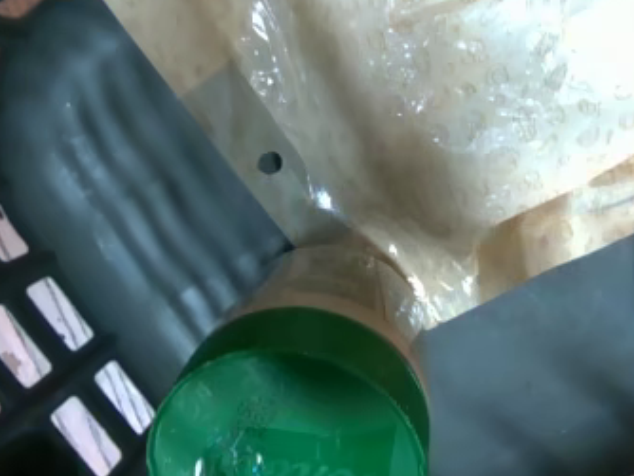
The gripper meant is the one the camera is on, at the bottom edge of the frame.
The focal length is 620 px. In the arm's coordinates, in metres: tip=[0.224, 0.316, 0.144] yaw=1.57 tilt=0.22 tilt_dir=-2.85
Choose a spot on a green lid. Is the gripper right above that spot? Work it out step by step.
Green lid: at (289, 429)
Spot straight below the gripper: (370, 355)
Gap right in the image ≈ -0.018 m
Gap up in the image ≈ -0.017 m
Image right, in the arm's axes = (cos(yaw), sin(yaw)) = (cos(1.57), sin(1.57)) = (0.001, 1.000)
Image up, in the arm's axes = (-sin(yaw), cos(yaw)) = (-1.000, 0.001)
Move = gap right * image right + gap up * image up = -0.018 * (0.001, 1.000) + (-0.017) * (-1.000, 0.001) = (0.017, -0.018) m
New position = tip + move = (0.224, 0.316) + (0.017, -0.018) = (0.241, 0.298) m
Length of the move = sqrt(0.017^2 + (-0.018)^2) = 0.025 m
Lined up (within 0.02 m)? 0.025 >= 0.02, so no
